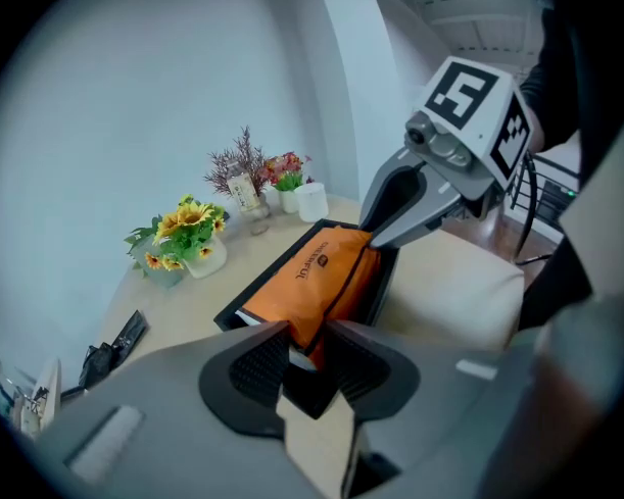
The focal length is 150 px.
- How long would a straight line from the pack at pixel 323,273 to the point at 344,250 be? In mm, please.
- Roughly 41 mm
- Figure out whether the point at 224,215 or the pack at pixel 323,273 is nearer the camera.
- The pack at pixel 323,273
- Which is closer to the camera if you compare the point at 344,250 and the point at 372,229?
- The point at 344,250
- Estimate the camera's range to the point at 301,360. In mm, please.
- Roughly 99 mm
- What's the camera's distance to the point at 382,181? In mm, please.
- Roughly 161 mm
